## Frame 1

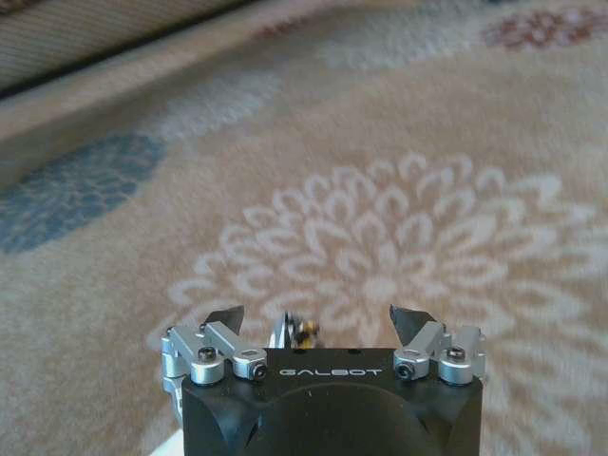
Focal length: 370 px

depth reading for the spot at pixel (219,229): 46.7 cm
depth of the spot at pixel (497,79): 58.5 cm
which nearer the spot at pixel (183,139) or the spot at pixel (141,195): the spot at pixel (141,195)
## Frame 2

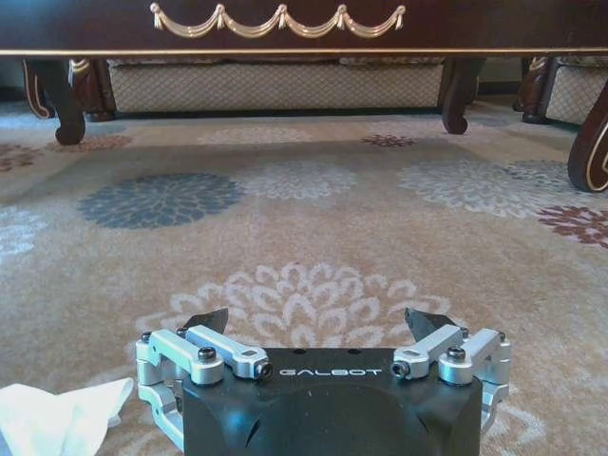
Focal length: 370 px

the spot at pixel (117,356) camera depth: 42.1 cm
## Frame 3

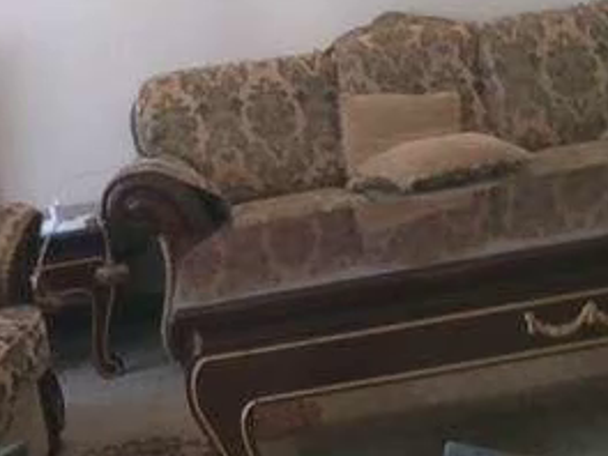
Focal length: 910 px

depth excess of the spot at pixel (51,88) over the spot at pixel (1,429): 190.1 cm
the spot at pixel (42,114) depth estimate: 355.6 cm
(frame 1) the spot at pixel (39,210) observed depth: 64.0 cm
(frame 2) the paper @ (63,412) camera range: 32.9 cm
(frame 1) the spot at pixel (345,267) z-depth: 36.9 cm
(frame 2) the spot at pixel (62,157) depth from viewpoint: 120.1 cm
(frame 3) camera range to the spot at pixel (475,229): 186.7 cm
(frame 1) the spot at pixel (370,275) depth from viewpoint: 35.3 cm
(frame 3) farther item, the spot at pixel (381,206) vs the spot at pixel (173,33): the spot at pixel (173,33)
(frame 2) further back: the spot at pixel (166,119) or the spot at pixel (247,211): the spot at pixel (166,119)
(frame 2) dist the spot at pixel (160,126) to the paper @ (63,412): 155.2 cm
